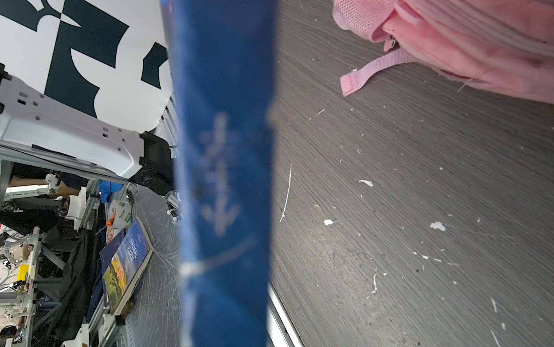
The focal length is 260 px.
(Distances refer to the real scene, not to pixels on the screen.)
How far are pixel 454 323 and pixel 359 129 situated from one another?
0.195 m

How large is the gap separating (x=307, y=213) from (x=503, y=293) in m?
0.184

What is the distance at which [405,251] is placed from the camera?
10.97 inches

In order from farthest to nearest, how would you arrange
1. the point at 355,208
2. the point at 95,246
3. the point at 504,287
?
the point at 95,246
the point at 355,208
the point at 504,287

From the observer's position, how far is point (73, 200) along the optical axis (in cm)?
109.9

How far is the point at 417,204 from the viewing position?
282 millimetres

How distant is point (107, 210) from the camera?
93.2 cm

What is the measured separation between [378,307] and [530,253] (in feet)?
0.390

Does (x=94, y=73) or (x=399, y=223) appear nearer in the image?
(x=399, y=223)

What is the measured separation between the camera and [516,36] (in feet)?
0.707

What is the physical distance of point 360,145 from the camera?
333mm

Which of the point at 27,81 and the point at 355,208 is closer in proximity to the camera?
the point at 355,208

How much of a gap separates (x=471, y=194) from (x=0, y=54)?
807mm

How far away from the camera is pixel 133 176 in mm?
411

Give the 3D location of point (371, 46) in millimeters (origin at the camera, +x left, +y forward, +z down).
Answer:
(-106, 350, -139)

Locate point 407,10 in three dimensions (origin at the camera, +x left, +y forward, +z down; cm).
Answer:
(-10.9, 26.8, -13.2)

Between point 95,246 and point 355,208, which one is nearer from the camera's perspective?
point 355,208

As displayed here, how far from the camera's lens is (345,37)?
37.9 cm

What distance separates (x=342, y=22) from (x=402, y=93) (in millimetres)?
134

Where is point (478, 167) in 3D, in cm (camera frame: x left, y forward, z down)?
(-16.5, 26.1, -0.3)

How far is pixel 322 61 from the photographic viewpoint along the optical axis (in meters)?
0.396

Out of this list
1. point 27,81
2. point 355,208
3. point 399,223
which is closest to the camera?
point 399,223

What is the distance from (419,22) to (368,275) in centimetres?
22.5
